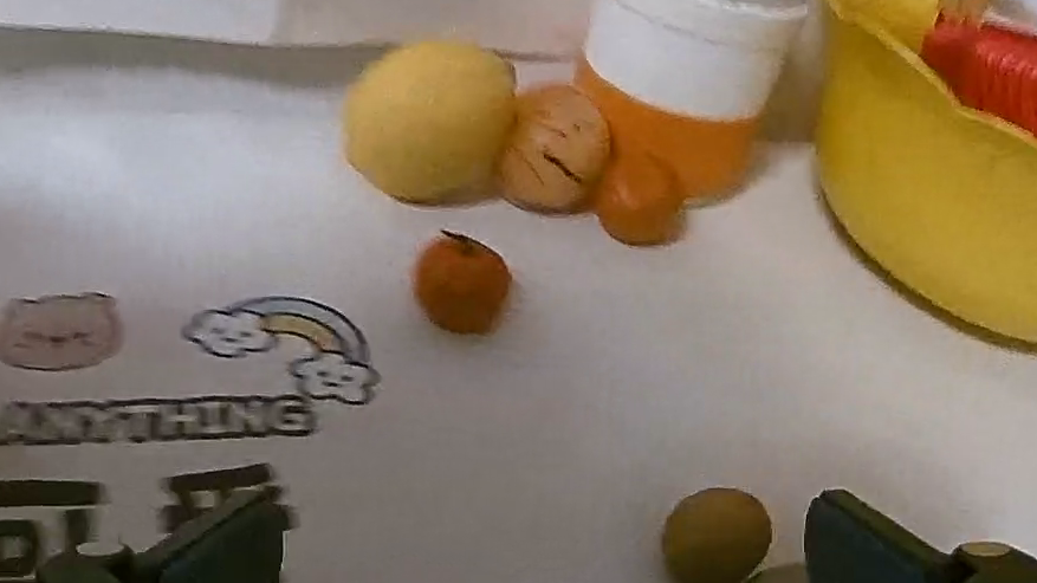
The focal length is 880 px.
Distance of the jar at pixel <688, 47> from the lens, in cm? approximately 30.5 centimetres
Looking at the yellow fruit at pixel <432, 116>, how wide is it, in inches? approximately 2.3 inches
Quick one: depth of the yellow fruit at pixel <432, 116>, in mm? approximately 288 millimetres
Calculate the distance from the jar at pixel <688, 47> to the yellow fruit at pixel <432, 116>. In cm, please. approximately 9.5 centimetres
